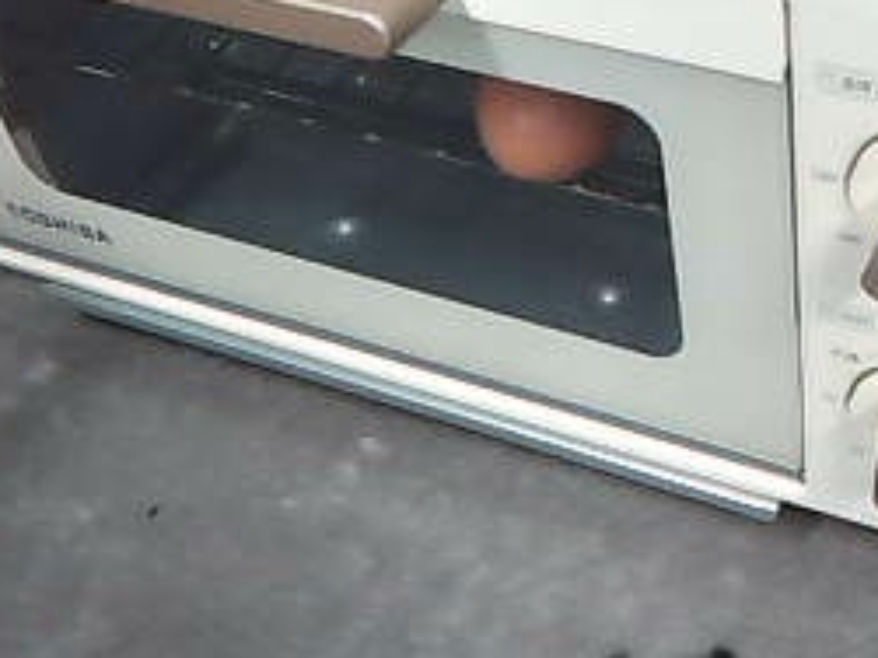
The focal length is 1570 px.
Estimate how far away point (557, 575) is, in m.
0.460
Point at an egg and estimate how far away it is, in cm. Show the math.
Position in the image: (543, 134)
Edges: (477, 120), (606, 150)
Span in the image = sqrt((606 - 477)^2 + (150 - 120)^2) = 132 px
Physical span ≈ 3.6 cm
Distance from the camera = focal length * physical span / span in the image = 1570 * 3.6 / 132 = 42.8 cm
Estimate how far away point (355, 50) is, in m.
0.341
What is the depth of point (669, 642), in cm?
44.2
